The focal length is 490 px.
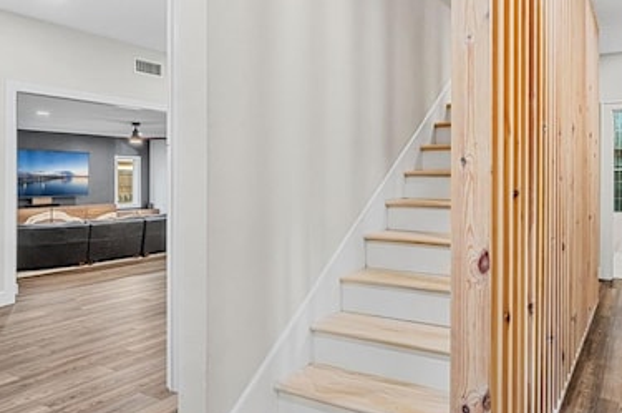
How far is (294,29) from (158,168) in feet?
39.5

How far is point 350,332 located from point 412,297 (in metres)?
0.34

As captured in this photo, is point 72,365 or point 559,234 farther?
point 72,365

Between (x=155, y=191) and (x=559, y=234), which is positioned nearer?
(x=559, y=234)

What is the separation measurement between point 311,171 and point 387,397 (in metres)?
1.06

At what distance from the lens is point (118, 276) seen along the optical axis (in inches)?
246

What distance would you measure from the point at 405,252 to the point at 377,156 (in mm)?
654

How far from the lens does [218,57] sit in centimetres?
180

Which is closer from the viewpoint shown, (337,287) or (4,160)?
(337,287)

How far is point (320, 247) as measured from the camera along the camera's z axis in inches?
97.8

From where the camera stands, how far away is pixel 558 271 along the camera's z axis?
7.21ft

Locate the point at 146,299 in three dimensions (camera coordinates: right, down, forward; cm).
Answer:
(-151, 86, 501)

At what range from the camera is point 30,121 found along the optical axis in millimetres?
10367

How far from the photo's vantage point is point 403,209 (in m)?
3.00

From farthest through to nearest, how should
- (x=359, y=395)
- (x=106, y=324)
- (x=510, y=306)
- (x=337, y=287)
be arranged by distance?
(x=106, y=324)
(x=337, y=287)
(x=359, y=395)
(x=510, y=306)

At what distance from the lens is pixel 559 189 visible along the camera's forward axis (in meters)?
2.20

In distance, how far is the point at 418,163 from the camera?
352 cm

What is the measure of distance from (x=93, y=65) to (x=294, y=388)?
456 cm

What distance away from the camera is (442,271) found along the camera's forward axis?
251 cm

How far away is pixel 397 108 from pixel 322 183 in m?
1.04

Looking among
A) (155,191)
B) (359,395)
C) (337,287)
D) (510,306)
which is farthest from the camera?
(155,191)

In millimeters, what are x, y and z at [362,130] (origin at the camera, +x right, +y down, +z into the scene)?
(308, -445, 2819)

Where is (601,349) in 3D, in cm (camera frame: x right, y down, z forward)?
(197, 97, 314)
